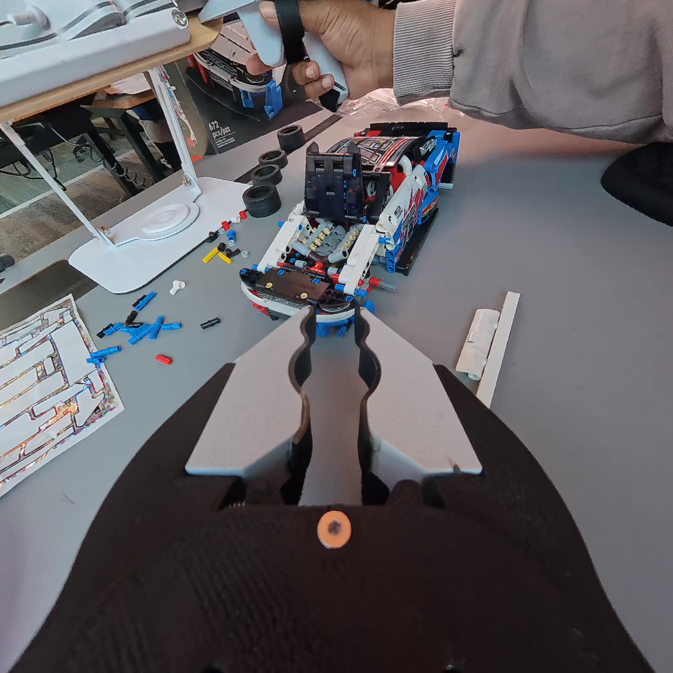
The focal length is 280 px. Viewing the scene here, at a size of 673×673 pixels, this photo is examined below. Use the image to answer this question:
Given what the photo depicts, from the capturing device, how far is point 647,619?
0.360ft

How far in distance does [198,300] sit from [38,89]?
186 millimetres

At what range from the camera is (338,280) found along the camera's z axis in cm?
21.3

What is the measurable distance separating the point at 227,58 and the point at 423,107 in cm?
31.2

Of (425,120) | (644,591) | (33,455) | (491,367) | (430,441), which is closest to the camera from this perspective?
(430,441)

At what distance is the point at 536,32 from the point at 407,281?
0.224m

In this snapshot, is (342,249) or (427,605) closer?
(427,605)

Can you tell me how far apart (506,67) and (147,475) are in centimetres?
38.1

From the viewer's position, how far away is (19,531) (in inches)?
6.66

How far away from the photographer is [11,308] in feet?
1.046

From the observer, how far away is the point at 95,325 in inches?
10.83

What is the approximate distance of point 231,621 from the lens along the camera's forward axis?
40mm

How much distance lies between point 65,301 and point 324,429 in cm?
33.0

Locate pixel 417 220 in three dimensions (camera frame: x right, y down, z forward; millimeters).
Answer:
(77, -110, 269)

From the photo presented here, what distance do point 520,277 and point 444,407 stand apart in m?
0.195

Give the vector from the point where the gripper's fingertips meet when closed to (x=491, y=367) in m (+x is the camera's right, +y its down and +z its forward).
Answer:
(0.096, 0.034, 0.023)

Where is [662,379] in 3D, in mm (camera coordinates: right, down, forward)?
(186, 24, 161)

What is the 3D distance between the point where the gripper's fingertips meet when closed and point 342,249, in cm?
9.0

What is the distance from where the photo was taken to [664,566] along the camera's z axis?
117 mm

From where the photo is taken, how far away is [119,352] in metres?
0.247

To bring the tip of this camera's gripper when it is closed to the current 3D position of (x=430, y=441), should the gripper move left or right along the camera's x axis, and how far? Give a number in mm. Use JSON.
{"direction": "right", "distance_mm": 23}

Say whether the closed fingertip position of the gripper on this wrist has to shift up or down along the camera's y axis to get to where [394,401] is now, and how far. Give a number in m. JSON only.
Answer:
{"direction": "down", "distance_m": 0.033}

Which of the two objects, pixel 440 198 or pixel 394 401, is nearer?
pixel 394 401

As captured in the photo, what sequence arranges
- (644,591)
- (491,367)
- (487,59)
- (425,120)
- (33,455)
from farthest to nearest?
(425,120) → (487,59) → (33,455) → (491,367) → (644,591)

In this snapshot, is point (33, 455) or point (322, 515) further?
point (33, 455)

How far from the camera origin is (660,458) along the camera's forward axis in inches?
5.49

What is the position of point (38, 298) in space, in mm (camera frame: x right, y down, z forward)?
(-338, -44, 321)
